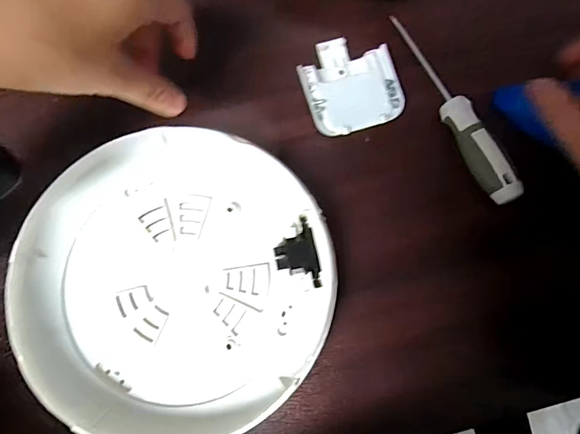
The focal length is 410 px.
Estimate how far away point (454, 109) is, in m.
0.307
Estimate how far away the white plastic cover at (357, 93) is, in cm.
33.2
